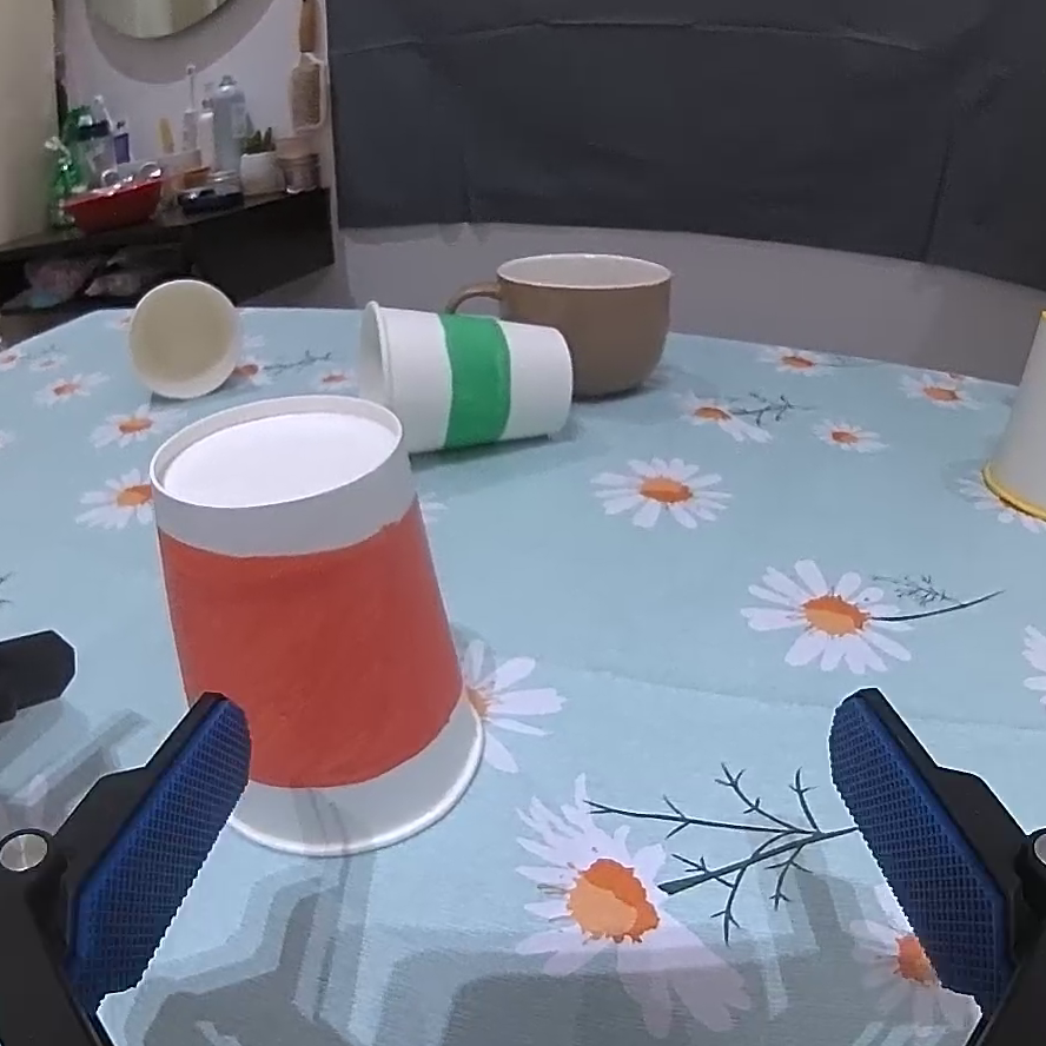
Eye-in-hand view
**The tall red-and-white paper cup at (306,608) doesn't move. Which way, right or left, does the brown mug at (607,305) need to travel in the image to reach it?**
left

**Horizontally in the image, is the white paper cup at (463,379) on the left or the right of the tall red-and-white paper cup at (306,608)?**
right

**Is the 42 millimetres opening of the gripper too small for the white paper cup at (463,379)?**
yes

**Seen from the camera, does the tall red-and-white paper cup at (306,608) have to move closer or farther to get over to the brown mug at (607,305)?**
farther

